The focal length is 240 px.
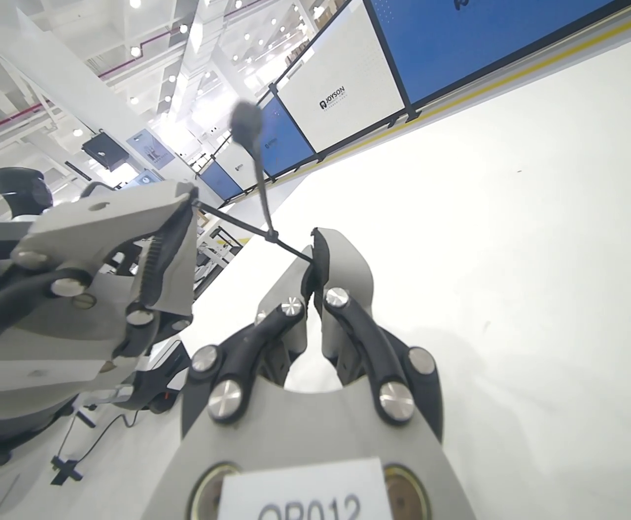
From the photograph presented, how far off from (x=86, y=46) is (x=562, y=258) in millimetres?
7981

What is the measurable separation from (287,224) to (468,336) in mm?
433

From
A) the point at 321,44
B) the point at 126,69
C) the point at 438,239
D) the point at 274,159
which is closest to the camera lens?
the point at 438,239

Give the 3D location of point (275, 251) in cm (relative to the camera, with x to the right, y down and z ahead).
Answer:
(-9.2, 0.8, 46.7)

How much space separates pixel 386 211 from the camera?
32.9cm

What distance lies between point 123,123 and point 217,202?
2204 millimetres

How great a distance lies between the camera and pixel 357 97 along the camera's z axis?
2.39m

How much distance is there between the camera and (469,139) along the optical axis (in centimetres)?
32.5

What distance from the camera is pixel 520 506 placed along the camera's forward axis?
10.1 cm

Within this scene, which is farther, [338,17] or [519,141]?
[338,17]

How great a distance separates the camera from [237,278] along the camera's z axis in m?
0.50

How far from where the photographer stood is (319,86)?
8.178 ft

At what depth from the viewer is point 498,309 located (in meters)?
0.16

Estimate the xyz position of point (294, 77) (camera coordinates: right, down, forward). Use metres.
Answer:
(-0.290, -1.951, 2.530)

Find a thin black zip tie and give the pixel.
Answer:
(271, 235)

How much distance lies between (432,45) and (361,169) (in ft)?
6.97

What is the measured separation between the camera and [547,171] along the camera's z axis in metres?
0.22
